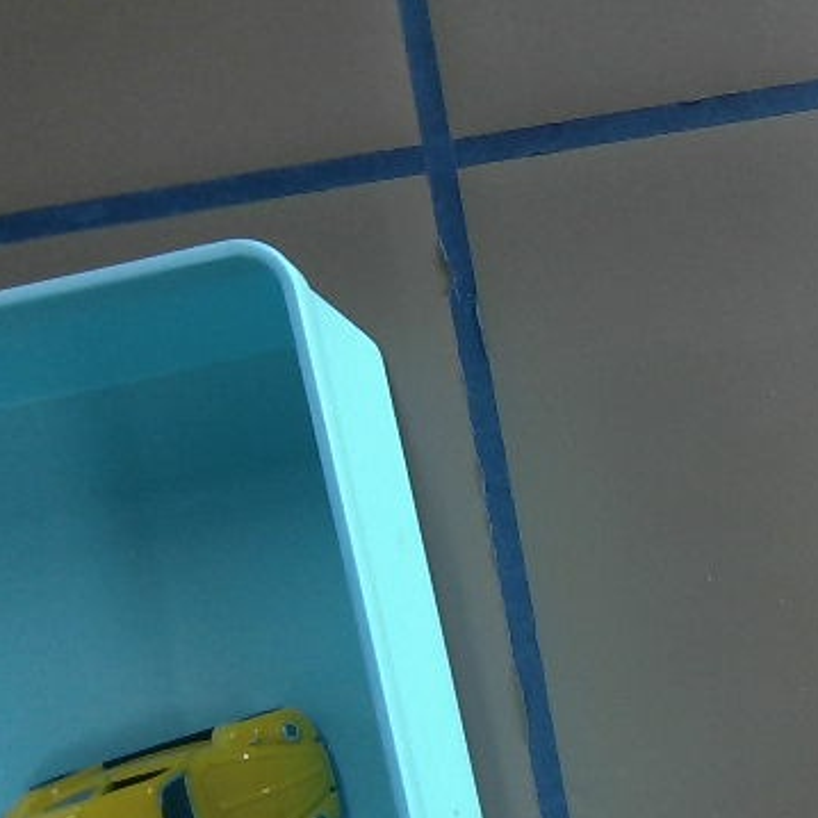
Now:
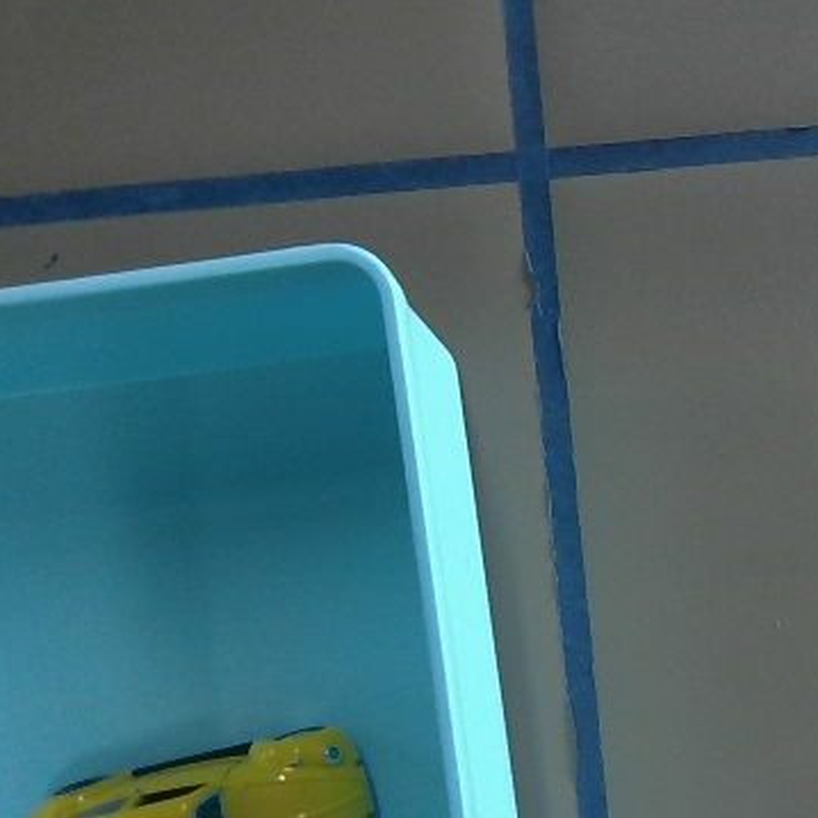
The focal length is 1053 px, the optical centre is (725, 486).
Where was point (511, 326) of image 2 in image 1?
[430, 313]
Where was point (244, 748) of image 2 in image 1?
[207, 733]
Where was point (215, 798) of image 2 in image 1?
[180, 780]
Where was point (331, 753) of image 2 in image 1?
[288, 730]
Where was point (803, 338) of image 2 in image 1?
[711, 302]
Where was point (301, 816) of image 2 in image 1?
[264, 792]
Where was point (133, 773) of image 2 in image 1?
[105, 764]
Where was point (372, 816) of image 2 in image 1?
[334, 789]
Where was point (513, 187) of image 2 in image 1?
[422, 180]
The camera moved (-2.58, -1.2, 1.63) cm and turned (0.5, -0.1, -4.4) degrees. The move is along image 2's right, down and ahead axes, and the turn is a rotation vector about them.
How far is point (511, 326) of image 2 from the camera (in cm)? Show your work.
Same point in image 1: (430, 313)
Lens distortion: small
With the camera's turn undone = (430, 313) rotated by (-0.5, 0.1, 4.4) degrees = (446, 301)
Disparity in x = 446 − 511 = -65 px
Pixels from centre = 446 − 725 = -279 px
Depth = (focal length × move right − pixels from centre × move ahead) / disparity = (1053 × (-2.58) − (-279) × 1.63) / (-65) = (-2716.74 − (-454.77)) / (-65) = -2261.97 / (-65) = 34.8 cm
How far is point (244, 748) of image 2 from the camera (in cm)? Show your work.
Same point in image 1: (207, 733)
Lens distortion: small
With the camera's turn undone = (207, 733) rotated by (-0.5, 0.1, 4.4) degrees = (191, 702)
Disparity in x = 191 − 244 = -53 px
Pixels from centre = 191 − 725 = -534 px
Depth = (focal length × move right − pixels from centre × move ahead) / disparity = (1053 × (-2.58) − (-534) × 1.63) / (-53) = (-2716.74 − (-870.42)) / (-53) = -1846.32 / (-53) = 34.8 cm
